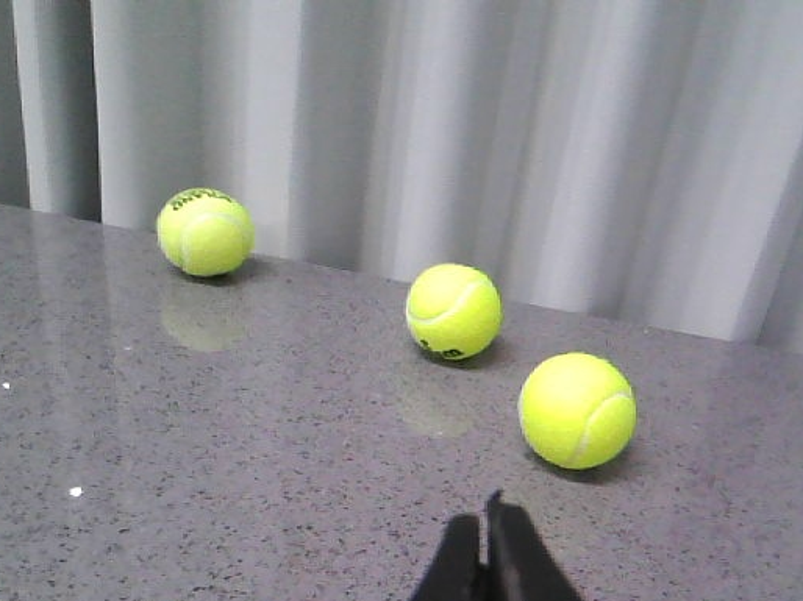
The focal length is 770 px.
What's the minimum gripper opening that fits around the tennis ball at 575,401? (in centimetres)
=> 6.4
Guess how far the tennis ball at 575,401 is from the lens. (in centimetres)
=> 41.6
